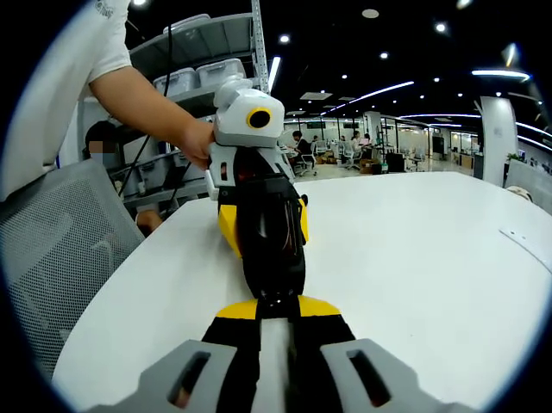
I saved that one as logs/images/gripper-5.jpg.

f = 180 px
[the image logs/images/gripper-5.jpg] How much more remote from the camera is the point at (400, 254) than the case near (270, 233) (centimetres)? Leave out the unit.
3.5

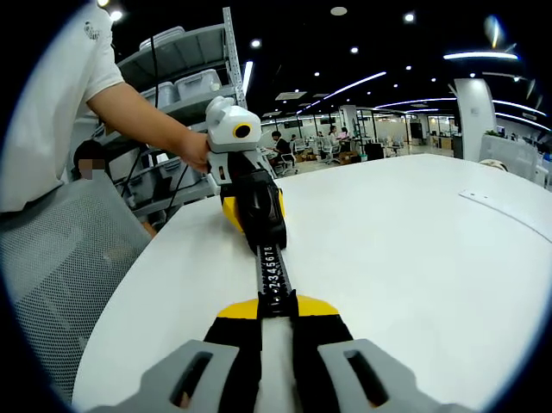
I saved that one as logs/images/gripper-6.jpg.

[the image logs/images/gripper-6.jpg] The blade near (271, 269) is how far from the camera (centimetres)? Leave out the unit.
15.0

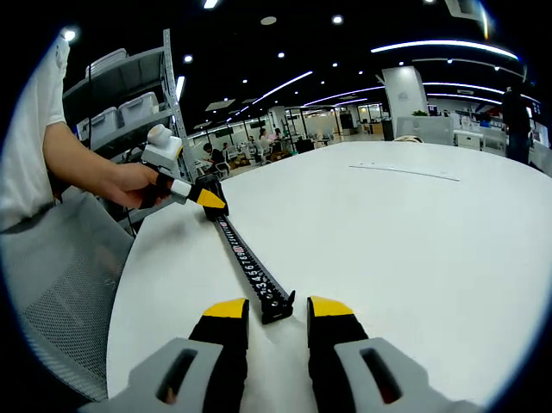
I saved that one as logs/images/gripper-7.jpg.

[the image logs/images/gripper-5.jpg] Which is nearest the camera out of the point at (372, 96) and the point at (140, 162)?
point at (140, 162)

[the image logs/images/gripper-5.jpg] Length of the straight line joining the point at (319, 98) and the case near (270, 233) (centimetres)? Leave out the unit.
605.3

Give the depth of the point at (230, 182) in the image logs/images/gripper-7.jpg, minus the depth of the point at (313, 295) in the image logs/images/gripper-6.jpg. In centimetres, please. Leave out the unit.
52.4

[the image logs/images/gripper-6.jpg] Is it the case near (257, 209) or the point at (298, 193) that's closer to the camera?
case near (257, 209)

